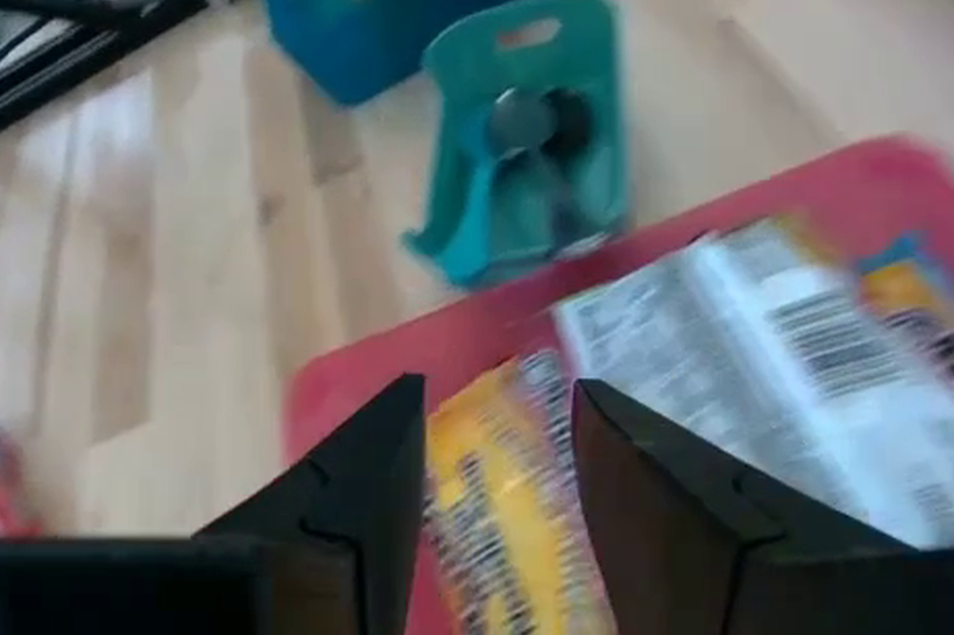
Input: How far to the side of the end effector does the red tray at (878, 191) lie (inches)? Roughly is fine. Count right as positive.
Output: 6
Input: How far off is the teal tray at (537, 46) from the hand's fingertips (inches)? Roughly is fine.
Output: 12
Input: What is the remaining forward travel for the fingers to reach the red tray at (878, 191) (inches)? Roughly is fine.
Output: 5
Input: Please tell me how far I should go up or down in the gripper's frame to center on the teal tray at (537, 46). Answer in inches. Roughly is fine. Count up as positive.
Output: 2
